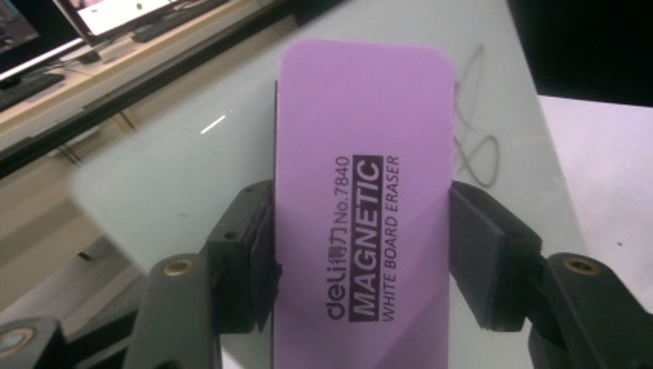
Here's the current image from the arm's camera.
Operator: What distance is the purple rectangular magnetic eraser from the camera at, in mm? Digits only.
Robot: 84
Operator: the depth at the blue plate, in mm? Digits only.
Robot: not in this picture
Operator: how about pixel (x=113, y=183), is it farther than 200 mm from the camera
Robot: no
